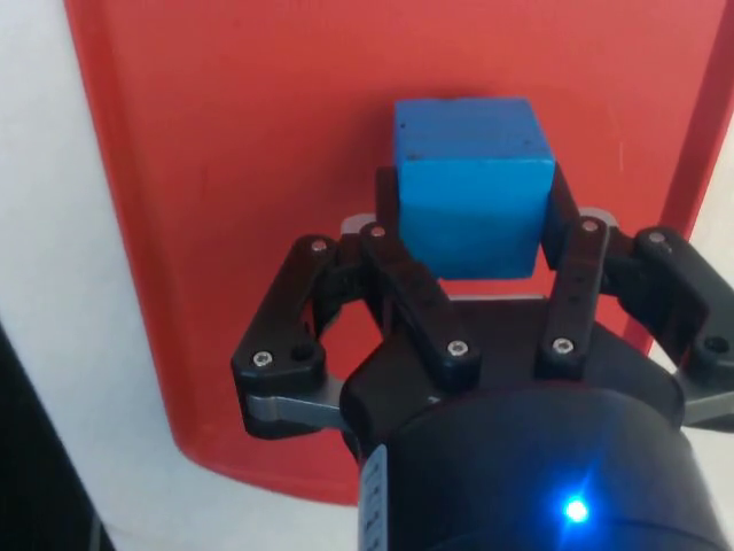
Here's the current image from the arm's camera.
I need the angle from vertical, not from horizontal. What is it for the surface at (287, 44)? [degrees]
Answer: 89
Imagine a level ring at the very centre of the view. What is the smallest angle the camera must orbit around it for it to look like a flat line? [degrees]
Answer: 53
